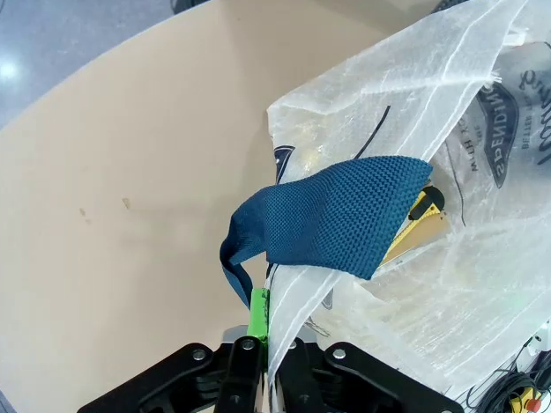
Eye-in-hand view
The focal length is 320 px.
Operator: How do pixel x=118, y=30 and pixel x=90, y=354 compare, which is closer to the camera?
Robot: pixel x=90, y=354
Operator: Guess how far pixel x=153, y=47 is from the lens. Report lengths in cm.
Robot: 34.6
Operator: What's the distance from my viewpoint to pixel x=311, y=65? Report lengths in cm.
Robot: 37.3
